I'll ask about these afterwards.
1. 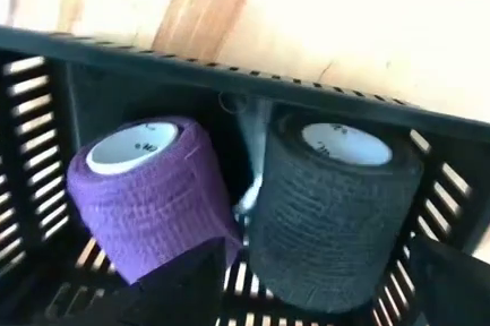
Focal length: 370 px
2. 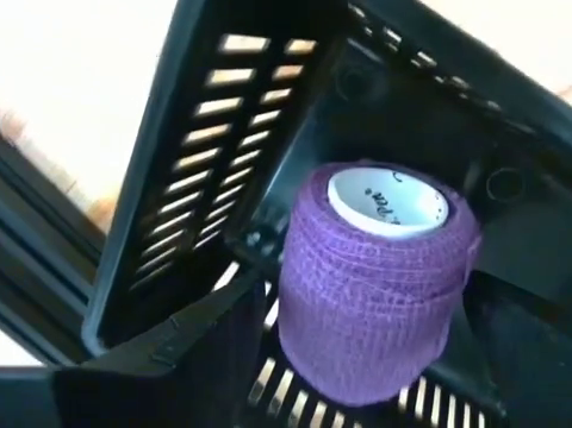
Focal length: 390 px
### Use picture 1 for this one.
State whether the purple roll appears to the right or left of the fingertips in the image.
Left.

